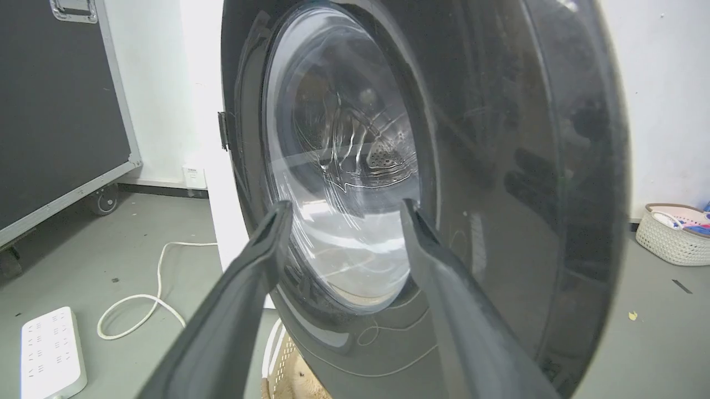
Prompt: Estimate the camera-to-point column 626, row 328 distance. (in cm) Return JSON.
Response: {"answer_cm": 69.0}

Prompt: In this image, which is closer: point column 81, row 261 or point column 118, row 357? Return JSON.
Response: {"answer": "point column 118, row 357"}

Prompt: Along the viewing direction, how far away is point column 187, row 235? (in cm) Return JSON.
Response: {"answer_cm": 95.4}

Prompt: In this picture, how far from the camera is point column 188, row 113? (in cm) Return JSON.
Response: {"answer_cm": 102.7}

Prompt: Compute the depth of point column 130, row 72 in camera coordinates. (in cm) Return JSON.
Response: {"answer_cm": 96.7}

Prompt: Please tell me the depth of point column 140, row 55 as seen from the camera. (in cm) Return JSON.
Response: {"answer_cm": 93.9}

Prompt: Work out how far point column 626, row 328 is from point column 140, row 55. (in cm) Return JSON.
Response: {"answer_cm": 175.7}

